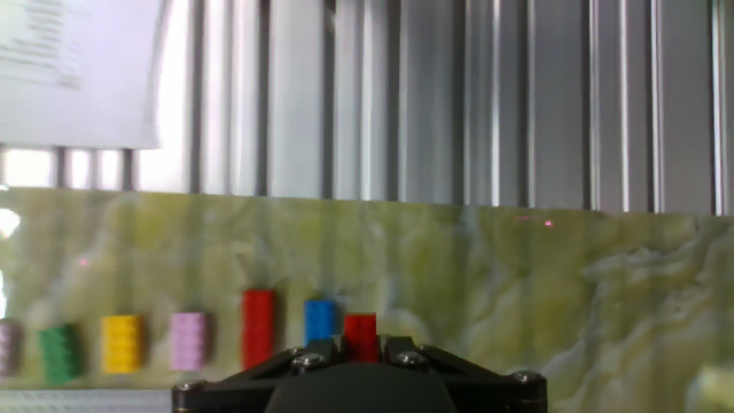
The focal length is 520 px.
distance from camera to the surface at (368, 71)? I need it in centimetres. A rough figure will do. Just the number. 31
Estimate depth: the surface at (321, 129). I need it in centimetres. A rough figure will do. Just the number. 31
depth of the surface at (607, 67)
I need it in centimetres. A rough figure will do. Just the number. 31
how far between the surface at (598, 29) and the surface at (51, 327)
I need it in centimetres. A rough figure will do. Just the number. 37
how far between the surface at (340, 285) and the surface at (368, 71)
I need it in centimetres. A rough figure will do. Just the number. 13
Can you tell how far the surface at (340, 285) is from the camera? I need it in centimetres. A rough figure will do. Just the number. 30
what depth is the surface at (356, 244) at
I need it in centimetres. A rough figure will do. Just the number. 31
